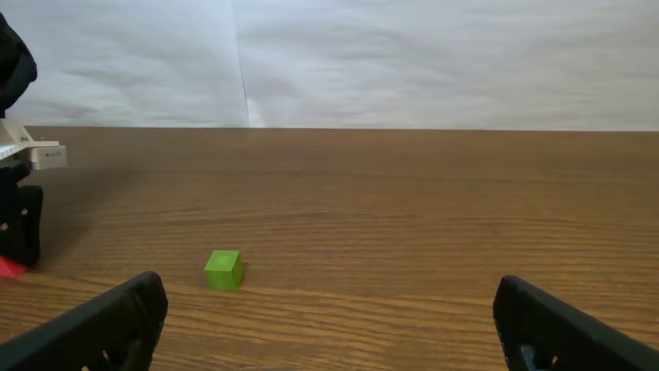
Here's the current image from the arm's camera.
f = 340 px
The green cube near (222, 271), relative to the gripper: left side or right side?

left

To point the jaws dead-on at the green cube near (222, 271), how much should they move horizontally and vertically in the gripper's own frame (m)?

left by 0.099, down by 0.139

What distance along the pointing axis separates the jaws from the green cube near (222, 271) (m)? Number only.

0.160

